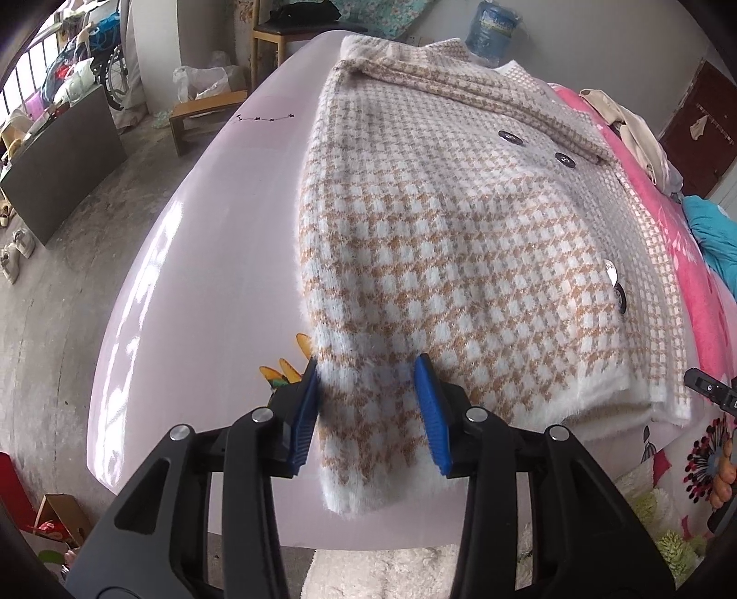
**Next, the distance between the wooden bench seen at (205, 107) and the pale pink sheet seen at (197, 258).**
96.8cm

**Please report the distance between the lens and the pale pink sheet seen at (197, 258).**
13.2cm

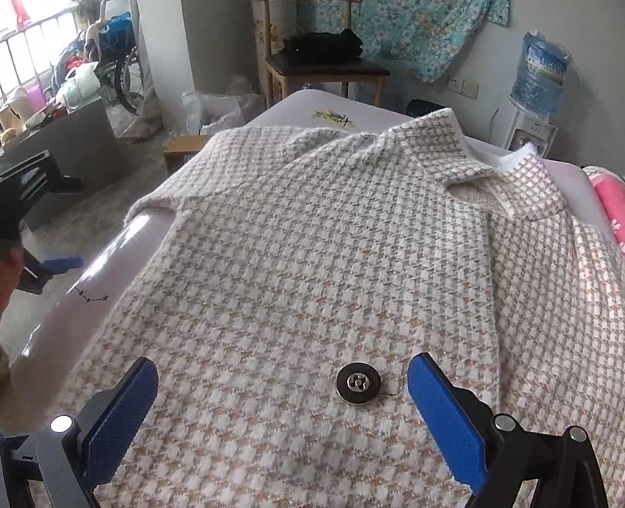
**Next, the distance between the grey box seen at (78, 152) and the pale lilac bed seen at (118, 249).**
113.0cm

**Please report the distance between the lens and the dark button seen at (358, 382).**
15.8cm

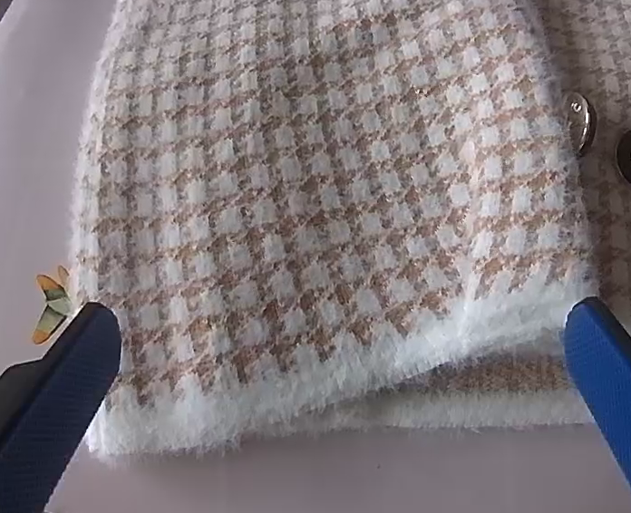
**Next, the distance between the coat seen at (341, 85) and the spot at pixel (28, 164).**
14.4cm

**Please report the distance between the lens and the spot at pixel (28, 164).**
22.6cm

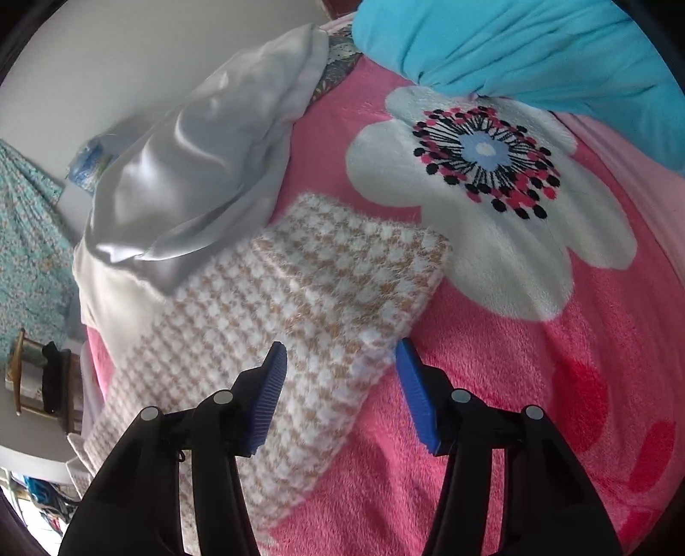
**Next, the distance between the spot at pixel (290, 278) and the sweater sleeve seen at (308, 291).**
1.6cm

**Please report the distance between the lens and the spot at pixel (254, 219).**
18.7cm

